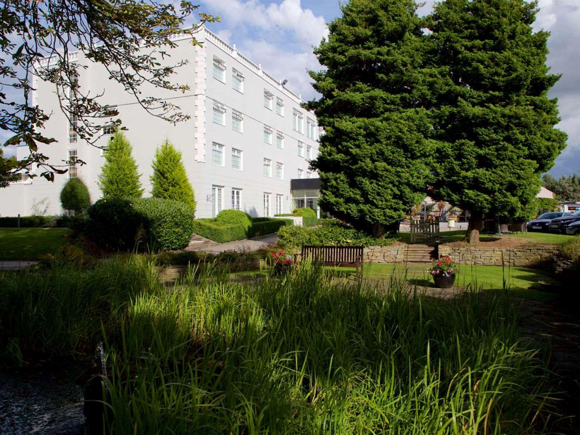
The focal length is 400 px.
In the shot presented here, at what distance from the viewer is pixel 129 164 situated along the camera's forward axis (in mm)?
25203

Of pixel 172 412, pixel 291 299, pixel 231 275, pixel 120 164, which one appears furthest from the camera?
pixel 120 164

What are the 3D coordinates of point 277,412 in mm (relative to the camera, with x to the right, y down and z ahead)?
(-69, 1104, 2240)

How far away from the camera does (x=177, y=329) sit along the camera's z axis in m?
3.78

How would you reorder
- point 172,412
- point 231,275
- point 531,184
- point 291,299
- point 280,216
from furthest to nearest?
1. point 280,216
2. point 531,184
3. point 231,275
4. point 291,299
5. point 172,412

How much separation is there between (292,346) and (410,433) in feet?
4.11

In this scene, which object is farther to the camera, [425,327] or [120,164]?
[120,164]

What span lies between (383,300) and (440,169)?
1283 centimetres

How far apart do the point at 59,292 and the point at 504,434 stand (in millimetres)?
4739

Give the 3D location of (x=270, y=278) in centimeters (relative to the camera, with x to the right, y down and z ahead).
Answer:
(-27, 81, 528)

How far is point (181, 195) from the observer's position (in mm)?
23766

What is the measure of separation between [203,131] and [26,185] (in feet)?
48.2

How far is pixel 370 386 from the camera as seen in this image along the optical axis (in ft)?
9.02

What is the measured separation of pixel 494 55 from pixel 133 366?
1557cm

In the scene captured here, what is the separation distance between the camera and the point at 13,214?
30125 mm

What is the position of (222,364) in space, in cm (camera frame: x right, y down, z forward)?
(-55, 120, 323)

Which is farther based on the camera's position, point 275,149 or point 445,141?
point 275,149

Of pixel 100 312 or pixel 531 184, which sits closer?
pixel 100 312

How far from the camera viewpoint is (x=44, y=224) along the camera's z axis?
2562cm

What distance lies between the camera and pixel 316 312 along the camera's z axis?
3939 millimetres

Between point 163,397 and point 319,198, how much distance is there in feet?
47.6

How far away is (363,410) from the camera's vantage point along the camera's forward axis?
256 cm

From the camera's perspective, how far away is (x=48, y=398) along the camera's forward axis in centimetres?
352
